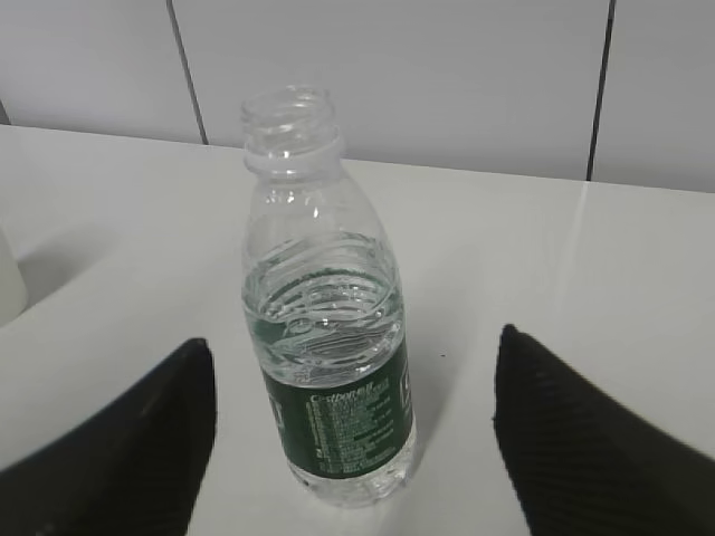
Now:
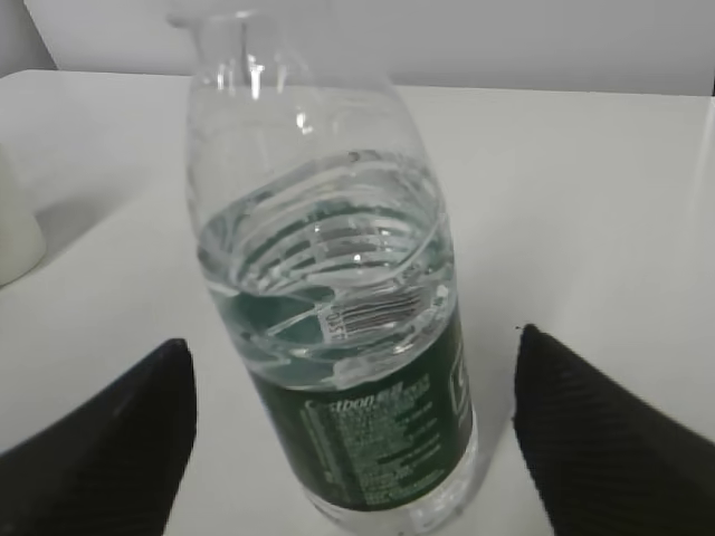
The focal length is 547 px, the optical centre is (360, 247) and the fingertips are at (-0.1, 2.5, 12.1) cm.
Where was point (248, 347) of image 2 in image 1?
[267, 358]
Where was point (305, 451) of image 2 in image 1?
[303, 433]
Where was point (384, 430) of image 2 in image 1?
[360, 415]
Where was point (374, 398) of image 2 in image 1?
[355, 392]
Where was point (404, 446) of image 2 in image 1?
[372, 427]
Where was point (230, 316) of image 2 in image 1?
[256, 334]
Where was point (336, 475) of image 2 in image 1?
[325, 450]
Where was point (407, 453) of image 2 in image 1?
[373, 433]
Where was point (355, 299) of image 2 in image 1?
[340, 329]
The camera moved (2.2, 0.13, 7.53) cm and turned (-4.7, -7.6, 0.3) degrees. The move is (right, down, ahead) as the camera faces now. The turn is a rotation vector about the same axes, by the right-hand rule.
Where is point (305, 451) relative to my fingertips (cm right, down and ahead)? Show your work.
Same point in image 1: (303, 433)
Lens distortion: small
Without the rotation = (303, 433) rotated by (4.7, 7.6, -0.3) degrees = (377, 383)
Parallax in x = 377 − 305 = 72 px
Pixels from centre = 377 − 360 = 17 px
Depth = (focal length × move right − pixels from centre × move ahead) ÷ parallax = (547 × 2.2 − 17 × 7.53) ÷ 72 = (1203.4 − 128.01) ÷ 72 = 1075.39 ÷ 72 = 14.9 cm
Right of the camera = (x − centre x) × depth ÷ focal length = (305 − 360) × 14.9 ÷ 547 = -1.5 cm
Down from the camera = (y − centre y) × depth ÷ focal length = (451 − 247) × 14.9 ÷ 547 = 5.6 cm
From the fingertips = (right, down, depth) − fingertips = (-1.5, 5.6, 14.9) − (-0.1, 2.5, 12.1) = (-1.4, 3.1, 2.8) cm
Between the fingers? no
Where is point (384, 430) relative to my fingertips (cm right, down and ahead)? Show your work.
Same point in image 1: (360, 415)
Lens distortion: small
Without the rotation = (360, 415) rotated by (4.7, 7.6, -0.3) degrees = (433, 368)
Parallax in y = 368 − 430 = -62 px
Pixels from centre = 368 − 247 = 121 px
Depth = (focal length × move down − pixels from centre × move ahead) ÷ parallax = (547 × 0.13 − 121 × 7.53) ÷ (-62) = (71.11 − 911.13) ÷ (-62) = -840.02 ÷ (-62) = 13.5 cm
Right of the camera = (x − centre x) × depth ÷ focal length = (384 − 360) × 13.5 ÷ 547 = 0.6 cm
Down from the camera = (y − centre y) × depth ÷ focal length = (430 − 247) × 13.5 ÷ 547 = 4.5 cm
From the fingertips = (right, down, depth) − fingertips = (0.6, 4.5, 13.5) − (-0.1, 2.5, 12.1) = (0.7, 2.0, 1.4) cm
Between the fingers? no
